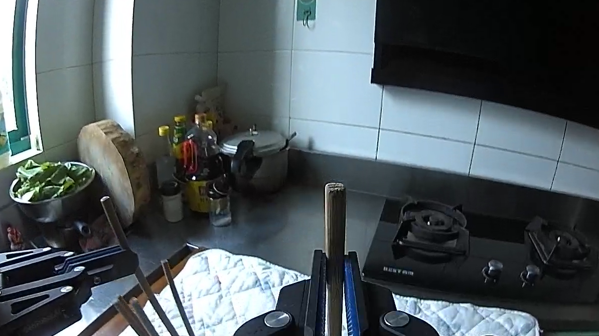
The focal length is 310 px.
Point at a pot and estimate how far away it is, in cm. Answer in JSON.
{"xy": [257, 155], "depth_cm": 90.7}
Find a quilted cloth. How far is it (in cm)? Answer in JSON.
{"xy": [224, 288], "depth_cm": 55.3}
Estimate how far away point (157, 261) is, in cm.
63.3
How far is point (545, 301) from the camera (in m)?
0.556
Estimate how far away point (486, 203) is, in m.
0.959
